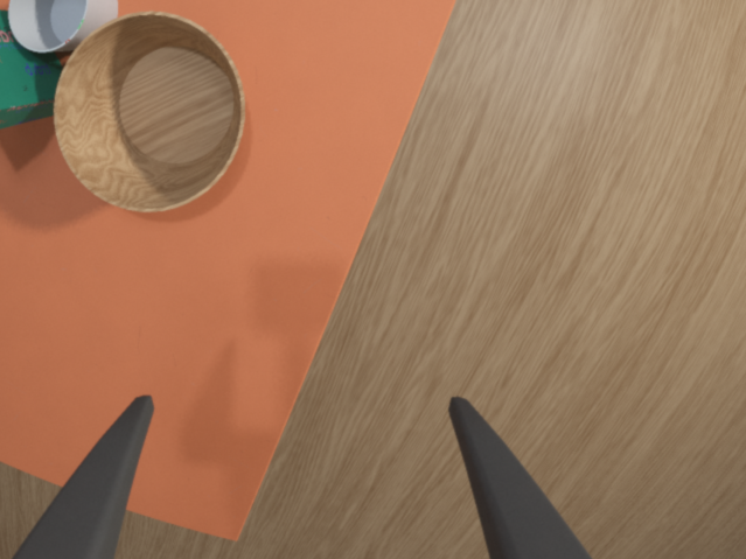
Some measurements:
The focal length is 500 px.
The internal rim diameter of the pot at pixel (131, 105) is 4.8 in.
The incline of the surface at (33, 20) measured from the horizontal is 87°.
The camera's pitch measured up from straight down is 24°.
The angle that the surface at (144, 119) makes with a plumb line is 90°.
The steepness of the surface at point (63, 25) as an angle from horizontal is 0°.
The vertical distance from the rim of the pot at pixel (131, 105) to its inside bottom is 2.9 in.
